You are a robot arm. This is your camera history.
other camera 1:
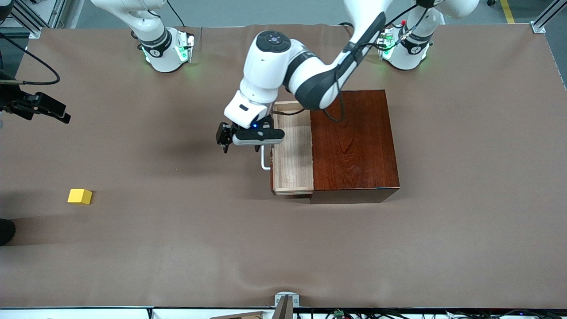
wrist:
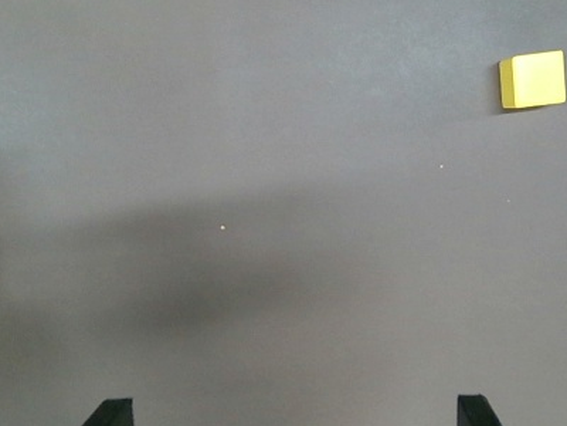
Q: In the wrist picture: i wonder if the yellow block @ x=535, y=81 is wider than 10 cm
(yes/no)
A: No.
